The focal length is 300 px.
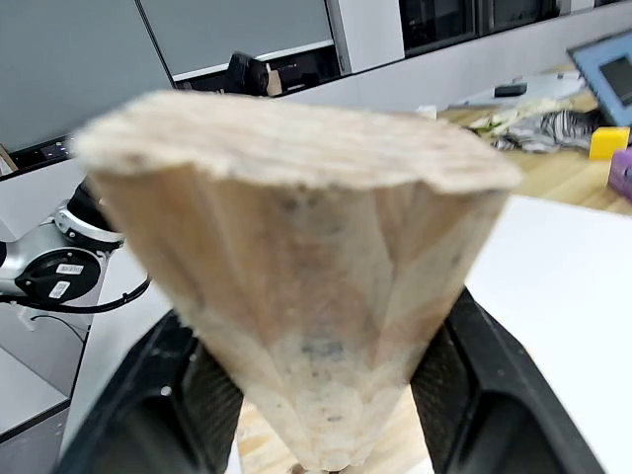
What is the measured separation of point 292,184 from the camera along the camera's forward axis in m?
0.039

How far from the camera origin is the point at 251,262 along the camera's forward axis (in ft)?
0.159

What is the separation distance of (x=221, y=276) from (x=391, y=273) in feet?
0.094

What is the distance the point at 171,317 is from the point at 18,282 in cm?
36.6

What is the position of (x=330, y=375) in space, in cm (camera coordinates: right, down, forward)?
(0.2, 2.7, 6.3)

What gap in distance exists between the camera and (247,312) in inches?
2.19

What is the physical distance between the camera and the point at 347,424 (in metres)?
0.081

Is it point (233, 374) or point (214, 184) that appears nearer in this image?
point (214, 184)

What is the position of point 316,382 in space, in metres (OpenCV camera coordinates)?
(-0.001, 0.029, 0.064)

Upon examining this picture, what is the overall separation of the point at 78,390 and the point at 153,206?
49.2cm

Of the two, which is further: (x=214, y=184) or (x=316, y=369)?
(x=316, y=369)

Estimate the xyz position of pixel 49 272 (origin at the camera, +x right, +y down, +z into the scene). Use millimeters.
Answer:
(-281, 25, 310)

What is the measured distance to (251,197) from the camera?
41mm

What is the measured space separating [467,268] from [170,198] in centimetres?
5.0

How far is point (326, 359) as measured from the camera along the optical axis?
59mm

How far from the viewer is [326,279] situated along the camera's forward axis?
0.165ft

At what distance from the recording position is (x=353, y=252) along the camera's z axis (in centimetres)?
4.7

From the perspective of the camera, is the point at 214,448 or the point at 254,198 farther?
the point at 214,448

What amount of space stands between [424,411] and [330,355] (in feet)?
0.094

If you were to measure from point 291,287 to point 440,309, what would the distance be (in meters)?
0.029

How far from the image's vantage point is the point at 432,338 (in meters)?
0.062
